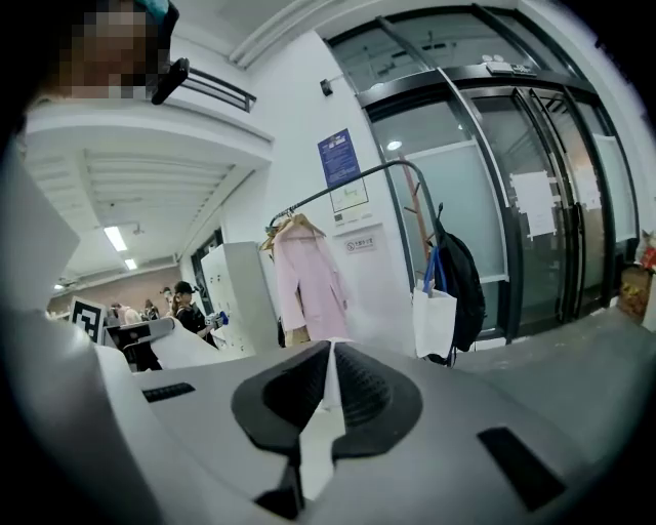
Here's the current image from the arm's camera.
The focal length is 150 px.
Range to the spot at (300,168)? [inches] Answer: 52.9 in or so.
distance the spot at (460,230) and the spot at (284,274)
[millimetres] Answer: approx 1462 mm
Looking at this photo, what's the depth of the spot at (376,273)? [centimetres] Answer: The camera is 120.6 cm from the spot at (376,273).
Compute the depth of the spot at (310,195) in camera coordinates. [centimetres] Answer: I'd estimate 134.1 cm.
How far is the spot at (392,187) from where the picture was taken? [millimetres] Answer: About 1182 mm from the camera.
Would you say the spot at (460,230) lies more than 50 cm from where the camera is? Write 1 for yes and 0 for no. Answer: 1
